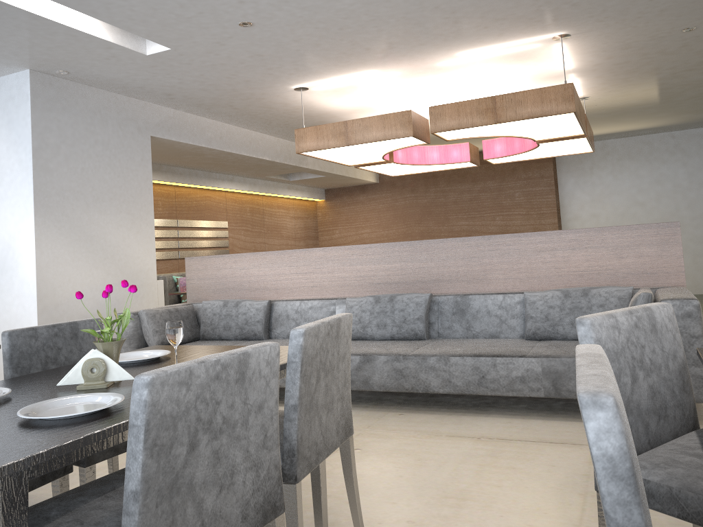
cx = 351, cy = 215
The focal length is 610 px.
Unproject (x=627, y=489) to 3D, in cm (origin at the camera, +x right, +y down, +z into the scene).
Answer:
(31, 31, 68)

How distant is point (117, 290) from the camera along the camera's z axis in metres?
5.19

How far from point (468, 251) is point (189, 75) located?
8.87 feet

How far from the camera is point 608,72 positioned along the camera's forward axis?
5.76 m

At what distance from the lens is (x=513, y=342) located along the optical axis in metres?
3.67

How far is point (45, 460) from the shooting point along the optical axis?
106 centimetres

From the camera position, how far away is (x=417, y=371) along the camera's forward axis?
345cm

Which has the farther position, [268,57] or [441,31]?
[268,57]

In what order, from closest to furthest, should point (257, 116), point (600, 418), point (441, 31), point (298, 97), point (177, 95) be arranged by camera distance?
point (600, 418), point (441, 31), point (177, 95), point (298, 97), point (257, 116)

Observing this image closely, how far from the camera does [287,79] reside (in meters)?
5.32

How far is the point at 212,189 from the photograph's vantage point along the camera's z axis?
851 centimetres

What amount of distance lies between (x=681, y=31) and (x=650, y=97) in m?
2.38

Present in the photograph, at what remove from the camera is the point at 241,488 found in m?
1.22

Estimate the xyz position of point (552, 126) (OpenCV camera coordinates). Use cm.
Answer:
(170, -75, 513)

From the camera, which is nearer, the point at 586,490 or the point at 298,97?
the point at 586,490

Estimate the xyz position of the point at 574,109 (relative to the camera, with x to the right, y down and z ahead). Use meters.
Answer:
(1.68, -0.80, 4.56)

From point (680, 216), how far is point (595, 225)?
1.21 metres

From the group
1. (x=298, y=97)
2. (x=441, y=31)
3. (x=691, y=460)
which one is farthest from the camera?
(x=298, y=97)

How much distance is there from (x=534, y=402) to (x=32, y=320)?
358 cm

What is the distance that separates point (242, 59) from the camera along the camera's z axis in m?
4.70

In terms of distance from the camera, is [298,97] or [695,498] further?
[298,97]

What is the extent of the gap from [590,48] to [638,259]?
208 cm

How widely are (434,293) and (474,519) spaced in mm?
2243
